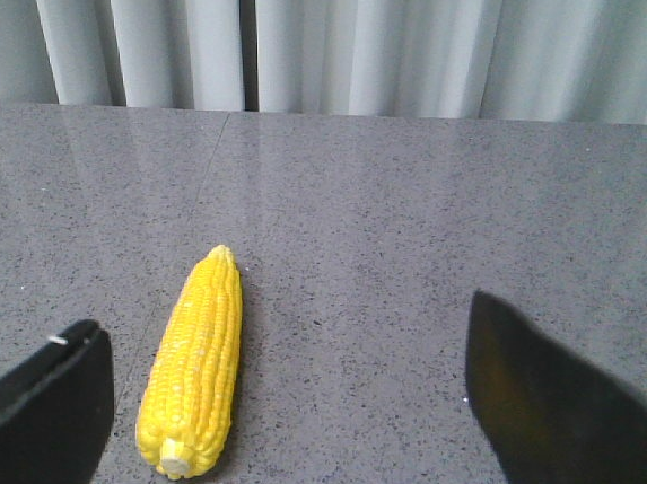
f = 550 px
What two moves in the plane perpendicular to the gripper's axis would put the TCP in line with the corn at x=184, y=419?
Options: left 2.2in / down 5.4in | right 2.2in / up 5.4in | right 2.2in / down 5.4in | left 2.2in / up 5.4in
left 2.2in / down 5.4in
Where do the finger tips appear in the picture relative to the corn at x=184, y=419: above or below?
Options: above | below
above
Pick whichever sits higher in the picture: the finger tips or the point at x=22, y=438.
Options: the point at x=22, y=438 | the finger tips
the finger tips
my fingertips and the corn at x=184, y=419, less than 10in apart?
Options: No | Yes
Yes
